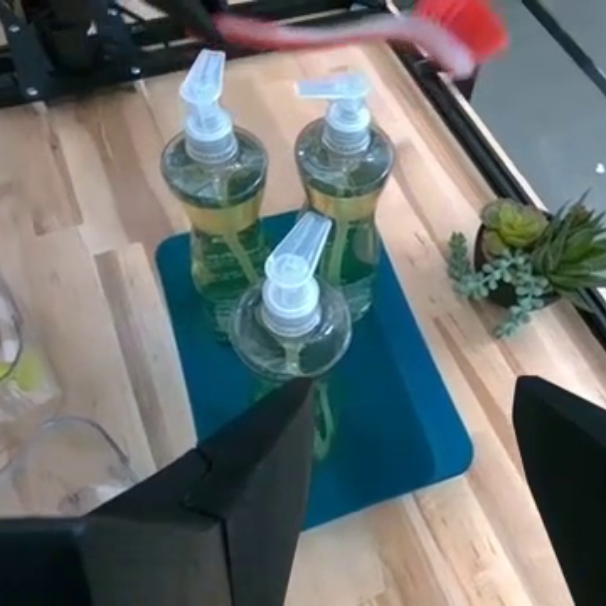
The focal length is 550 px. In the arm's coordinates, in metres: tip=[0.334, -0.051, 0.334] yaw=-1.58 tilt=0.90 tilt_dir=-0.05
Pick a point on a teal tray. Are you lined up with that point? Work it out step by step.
Teal tray: at (399, 446)
Where the gripper would land if lowered straight down: (361, 563)
Offset right in the image ≈ 0.030 m
Offset up in the image ≈ 0.088 m
Image right, in the arm's axes = (cos(yaw), sin(yaw)) = (cos(-1.58), sin(-1.58)) = (-0.009, -1.000)
Image up, in the arm's axes = (-sin(yaw), cos(yaw)) = (1.000, -0.009)
Move = offset right * image right + offset up * image up = 0.030 * (-0.009, -1.000) + 0.088 * (1.000, -0.009) = (0.088, -0.031) m
New position = tip + move = (0.334, -0.051) + (0.088, -0.031) = (0.422, -0.082) m
Distance to move = sqrt(0.088^2 + (-0.031)^2) = 0.093 m
Lined up (within 0.02 m)? 0.093 >= 0.02, so no
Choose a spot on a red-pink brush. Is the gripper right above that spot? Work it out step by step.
Red-pink brush: at (455, 27)
Where the gripper would land if lowered straight down: (361, 563)
Offset right in the image ≈ 0.043 m
Offset up in the image ≈ 0.265 m
Image right, in the arm's axes = (cos(yaw), sin(yaw)) = (cos(-1.58), sin(-1.58)) = (-0.009, -1.000)
Image up, in the arm's axes = (-sin(yaw), cos(yaw)) = (1.000, -0.009)
Move = offset right * image right + offset up * image up = 0.043 * (-0.009, -1.000) + 0.265 * (1.000, -0.009) = (0.265, -0.045) m
New position = tip + move = (0.334, -0.051) + (0.265, -0.045) = (0.599, -0.096) m
Distance to move = sqrt(0.265^2 + (-0.045)^2) = 0.269 m
Lined up (within 0.02 m)? 0.269 >= 0.02, so no
